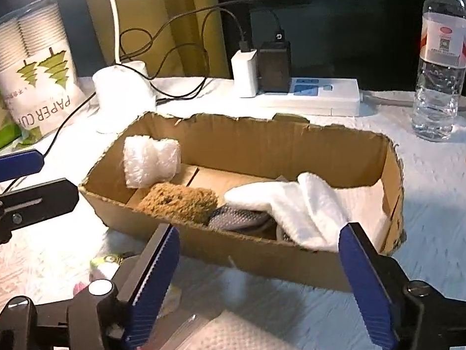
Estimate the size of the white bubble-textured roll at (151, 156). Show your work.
Physical size ≈ 4.8 cm
Endpoints: (150, 187), (153, 138)
Size in pixels = √((153 − 150)² + (187 − 138)²) = 49 px
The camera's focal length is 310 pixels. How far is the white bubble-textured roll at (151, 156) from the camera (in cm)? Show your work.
Depth = focal length × physical size / size in pixels = 310 × 4.8 / 49 = 30.4 cm
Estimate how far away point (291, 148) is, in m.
0.292
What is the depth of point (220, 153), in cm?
32.3
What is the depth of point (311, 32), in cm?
84.8
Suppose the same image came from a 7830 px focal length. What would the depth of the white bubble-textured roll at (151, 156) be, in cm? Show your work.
Depth = focal length × physical size / size in pixels = 7830 × 4.8 / 49 = 767.0 cm
